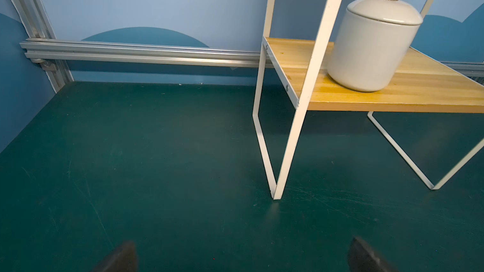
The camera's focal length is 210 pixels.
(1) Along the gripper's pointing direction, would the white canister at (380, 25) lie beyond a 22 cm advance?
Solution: nope
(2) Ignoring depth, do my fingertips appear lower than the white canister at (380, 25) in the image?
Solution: yep
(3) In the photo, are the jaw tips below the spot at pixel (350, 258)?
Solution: nope
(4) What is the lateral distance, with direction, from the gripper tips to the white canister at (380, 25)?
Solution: right by 13.4 cm
